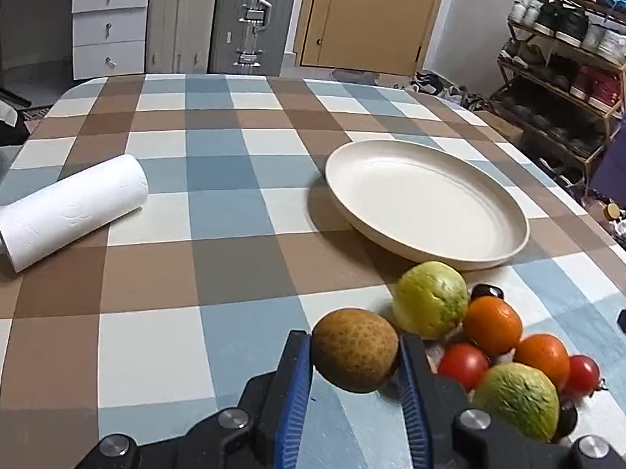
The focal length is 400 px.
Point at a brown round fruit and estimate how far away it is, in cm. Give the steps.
Location: (352, 342)
Edge pixels: (348, 391), (359, 309)
Apparent size = sqrt((359 - 348)^2 + (391 - 309)^2) = 83 px
True size: about 2.6 cm
Distance = focal length * true size / apparent size = 400 * 2.6 / 83 = 12.5 cm
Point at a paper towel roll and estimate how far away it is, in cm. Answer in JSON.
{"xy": [36, 226], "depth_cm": 20.2}
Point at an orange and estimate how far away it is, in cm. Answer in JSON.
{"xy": [492, 322], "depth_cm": 23.2}
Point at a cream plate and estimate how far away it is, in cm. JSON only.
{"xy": [416, 200], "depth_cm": 38.7}
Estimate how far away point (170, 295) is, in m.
0.233
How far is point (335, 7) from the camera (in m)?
2.122
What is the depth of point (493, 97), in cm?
184.9
